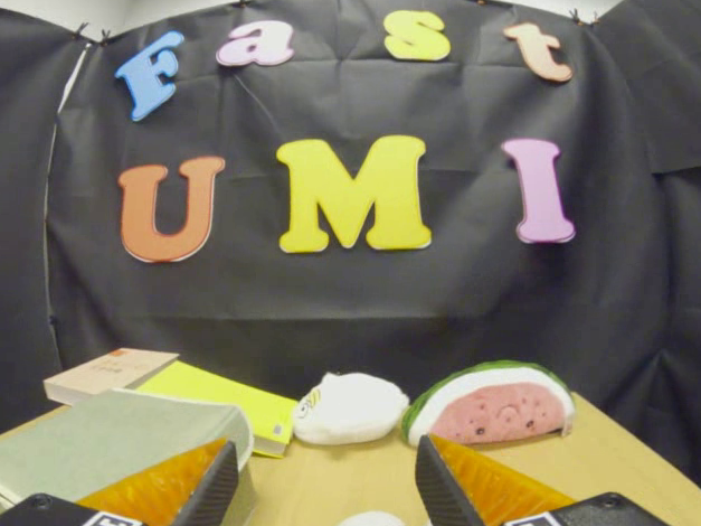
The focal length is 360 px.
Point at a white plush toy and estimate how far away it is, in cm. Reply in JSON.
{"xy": [349, 409], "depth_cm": 52.6}
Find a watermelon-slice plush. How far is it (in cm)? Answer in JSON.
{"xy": [493, 403], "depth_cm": 48.6}
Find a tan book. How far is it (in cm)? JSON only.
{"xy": [110, 373], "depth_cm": 52.9}
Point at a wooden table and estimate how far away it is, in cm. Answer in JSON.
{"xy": [322, 488], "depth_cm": 42.5}
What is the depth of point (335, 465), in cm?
48.5
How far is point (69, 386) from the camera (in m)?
0.46
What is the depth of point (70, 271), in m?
0.86
